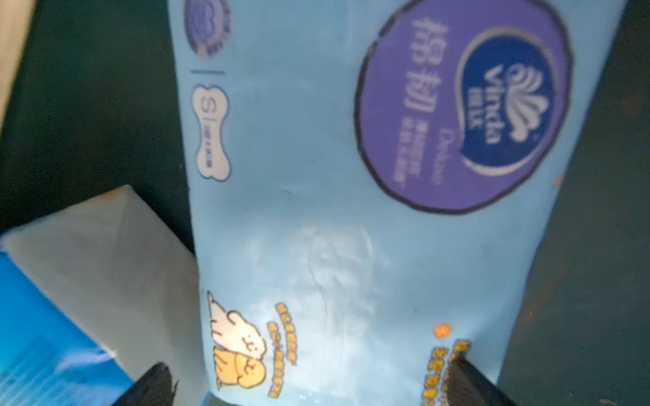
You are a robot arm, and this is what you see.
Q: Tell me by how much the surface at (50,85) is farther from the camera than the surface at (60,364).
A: 0.044 meters
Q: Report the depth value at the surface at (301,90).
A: 0.073 meters
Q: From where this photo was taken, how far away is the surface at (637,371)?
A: 0.151 meters
